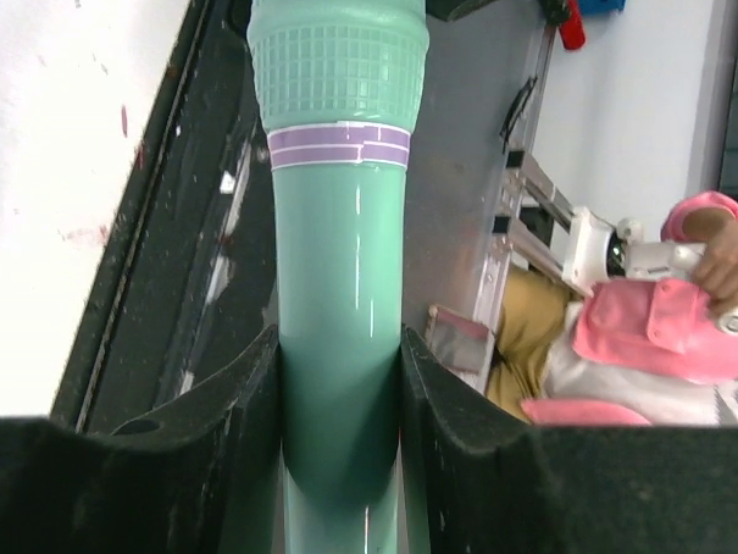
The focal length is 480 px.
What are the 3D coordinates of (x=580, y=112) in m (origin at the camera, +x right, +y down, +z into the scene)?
(1.038, -0.807, 2.342)

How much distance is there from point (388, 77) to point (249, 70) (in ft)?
1.09

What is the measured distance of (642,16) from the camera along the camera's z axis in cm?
231.6

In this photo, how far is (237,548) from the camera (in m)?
0.08

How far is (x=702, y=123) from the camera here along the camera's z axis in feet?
6.63

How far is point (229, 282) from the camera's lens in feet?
1.31

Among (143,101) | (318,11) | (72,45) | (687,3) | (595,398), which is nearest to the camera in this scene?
(318,11)

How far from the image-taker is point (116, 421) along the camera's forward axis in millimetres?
340

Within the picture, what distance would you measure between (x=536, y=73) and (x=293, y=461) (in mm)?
855

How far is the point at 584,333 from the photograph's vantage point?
1091mm

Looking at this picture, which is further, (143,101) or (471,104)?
(471,104)

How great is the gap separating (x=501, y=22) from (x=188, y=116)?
54.5 cm

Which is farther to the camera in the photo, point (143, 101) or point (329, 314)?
point (143, 101)

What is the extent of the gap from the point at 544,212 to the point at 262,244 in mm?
647

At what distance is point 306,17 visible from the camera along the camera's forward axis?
0.327ft

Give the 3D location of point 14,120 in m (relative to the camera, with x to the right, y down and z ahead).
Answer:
(-0.210, -0.093, 0.278)

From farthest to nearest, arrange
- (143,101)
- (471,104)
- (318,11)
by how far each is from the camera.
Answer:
(471,104), (143,101), (318,11)

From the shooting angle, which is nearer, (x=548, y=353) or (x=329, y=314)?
(x=329, y=314)

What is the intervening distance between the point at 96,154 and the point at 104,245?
0.200ft

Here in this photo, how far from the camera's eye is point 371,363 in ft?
0.39

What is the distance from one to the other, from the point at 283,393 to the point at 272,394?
1.1 cm

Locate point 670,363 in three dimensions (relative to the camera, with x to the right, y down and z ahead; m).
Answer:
(0.644, 0.184, 1.015)

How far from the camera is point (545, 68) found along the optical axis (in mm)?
844
